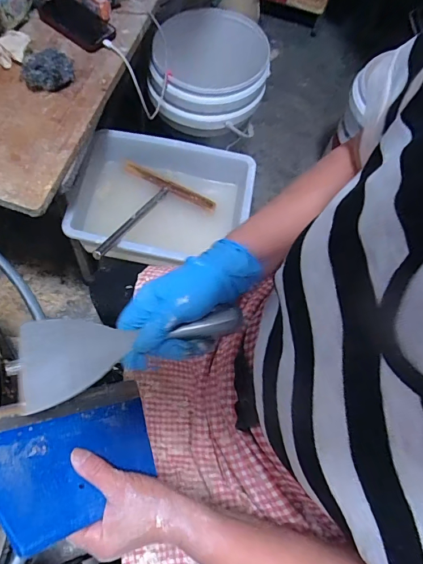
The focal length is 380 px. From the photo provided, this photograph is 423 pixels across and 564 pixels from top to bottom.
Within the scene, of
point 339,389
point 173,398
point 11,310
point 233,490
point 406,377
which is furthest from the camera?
point 11,310

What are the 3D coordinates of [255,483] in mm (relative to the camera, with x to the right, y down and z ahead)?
(46, 231, 421)

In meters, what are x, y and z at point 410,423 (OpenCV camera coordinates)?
(0.110, 0.083, 0.231)

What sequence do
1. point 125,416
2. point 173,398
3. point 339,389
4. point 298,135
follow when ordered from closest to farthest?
point 339,389 < point 125,416 < point 173,398 < point 298,135

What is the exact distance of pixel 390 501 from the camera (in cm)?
23.2

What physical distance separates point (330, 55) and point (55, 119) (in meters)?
1.267

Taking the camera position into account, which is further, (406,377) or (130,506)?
(130,506)

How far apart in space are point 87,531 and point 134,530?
4.1 cm

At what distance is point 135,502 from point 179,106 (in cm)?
94.4

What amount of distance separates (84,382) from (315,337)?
0.205m

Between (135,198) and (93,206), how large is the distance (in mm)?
99

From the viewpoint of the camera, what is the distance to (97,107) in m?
0.706

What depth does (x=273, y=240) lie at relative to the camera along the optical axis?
0.392m

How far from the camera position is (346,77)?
1571 millimetres

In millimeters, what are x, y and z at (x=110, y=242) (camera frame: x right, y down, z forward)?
(-196, -69, 706)

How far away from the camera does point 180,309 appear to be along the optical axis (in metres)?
0.338

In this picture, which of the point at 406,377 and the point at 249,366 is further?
the point at 249,366

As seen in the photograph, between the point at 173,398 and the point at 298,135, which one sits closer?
the point at 173,398

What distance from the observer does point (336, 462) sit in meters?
0.261

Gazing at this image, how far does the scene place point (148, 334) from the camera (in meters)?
0.354

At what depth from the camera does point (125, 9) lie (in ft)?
2.709

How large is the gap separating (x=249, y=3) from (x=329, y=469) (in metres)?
1.658

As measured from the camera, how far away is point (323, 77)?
1601mm
